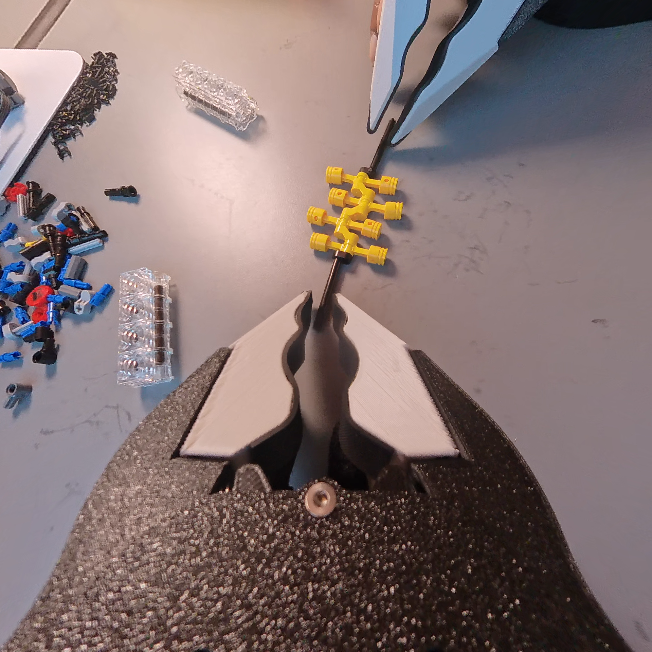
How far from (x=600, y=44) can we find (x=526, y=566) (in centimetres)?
29.9

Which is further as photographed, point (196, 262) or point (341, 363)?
point (196, 262)

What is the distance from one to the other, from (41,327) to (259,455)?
0.195m

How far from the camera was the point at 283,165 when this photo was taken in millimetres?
189

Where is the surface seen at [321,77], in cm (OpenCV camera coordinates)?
(-0.3, -18.8, 20.7)

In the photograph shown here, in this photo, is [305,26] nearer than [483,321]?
No

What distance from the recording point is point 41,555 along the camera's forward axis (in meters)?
0.139

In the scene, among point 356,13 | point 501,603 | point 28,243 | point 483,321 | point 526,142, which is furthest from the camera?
point 356,13

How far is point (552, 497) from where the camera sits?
0.117 meters

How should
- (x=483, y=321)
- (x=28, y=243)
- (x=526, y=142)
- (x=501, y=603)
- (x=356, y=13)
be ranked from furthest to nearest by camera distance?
1. (x=356, y=13)
2. (x=28, y=243)
3. (x=526, y=142)
4. (x=483, y=321)
5. (x=501, y=603)

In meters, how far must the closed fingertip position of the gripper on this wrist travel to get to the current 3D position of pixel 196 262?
0.091

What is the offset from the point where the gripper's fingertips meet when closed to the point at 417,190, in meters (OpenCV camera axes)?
(0.057, -0.069, 0.016)

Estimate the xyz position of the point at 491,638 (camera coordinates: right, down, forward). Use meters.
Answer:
(0.023, 0.043, 0.038)

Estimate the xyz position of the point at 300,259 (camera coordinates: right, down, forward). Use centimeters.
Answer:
(-1.6, -4.0, 16.7)

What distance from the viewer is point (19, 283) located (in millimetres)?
184

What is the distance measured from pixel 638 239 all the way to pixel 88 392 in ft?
1.032

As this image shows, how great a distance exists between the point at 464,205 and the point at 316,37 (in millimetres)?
193

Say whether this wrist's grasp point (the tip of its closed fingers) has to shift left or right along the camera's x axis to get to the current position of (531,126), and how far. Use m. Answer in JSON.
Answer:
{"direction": "right", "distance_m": 0.128}

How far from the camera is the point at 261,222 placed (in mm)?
178

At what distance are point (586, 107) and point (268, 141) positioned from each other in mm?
203

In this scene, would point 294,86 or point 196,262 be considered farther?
point 294,86

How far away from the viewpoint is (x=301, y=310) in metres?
0.125

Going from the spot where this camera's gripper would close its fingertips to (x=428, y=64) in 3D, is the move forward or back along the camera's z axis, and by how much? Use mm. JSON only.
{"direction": "forward", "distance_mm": 43}

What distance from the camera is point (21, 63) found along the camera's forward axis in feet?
0.850

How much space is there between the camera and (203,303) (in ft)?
0.551

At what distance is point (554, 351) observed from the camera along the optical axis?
5.24 inches

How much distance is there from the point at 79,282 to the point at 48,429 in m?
0.090
